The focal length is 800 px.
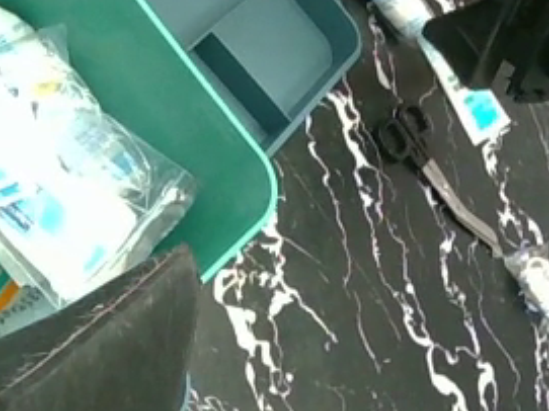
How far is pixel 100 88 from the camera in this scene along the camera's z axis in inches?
14.92

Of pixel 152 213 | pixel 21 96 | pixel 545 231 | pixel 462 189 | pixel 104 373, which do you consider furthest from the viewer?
pixel 545 231

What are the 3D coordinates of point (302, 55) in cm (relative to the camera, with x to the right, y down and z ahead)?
(2.1, -10.5, 55.5)

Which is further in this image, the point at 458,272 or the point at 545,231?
the point at 545,231

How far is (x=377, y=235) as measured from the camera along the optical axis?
548 mm

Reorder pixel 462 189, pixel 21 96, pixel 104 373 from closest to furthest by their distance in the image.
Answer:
pixel 104 373 → pixel 21 96 → pixel 462 189

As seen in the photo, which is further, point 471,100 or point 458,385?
point 471,100

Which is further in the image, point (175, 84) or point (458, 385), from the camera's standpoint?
point (458, 385)

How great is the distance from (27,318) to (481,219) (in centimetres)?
37.2

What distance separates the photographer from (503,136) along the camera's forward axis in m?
0.671

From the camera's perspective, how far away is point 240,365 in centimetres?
45.8

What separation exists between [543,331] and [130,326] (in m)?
0.565

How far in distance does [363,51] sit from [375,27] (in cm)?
3.0

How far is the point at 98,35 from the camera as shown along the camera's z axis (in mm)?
359

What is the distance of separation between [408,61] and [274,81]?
143 mm

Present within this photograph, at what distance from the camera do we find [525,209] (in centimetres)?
65.9

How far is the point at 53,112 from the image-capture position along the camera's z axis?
33.5 cm

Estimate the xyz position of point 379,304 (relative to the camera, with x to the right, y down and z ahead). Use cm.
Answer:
(7.1, 6.6, 53.1)

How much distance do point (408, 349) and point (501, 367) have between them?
96 mm

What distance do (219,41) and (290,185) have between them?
10.1 centimetres

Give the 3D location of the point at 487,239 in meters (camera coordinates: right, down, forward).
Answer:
(0.168, 0.027, 0.613)

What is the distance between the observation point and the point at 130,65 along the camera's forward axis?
359 mm

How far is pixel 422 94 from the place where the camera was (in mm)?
622
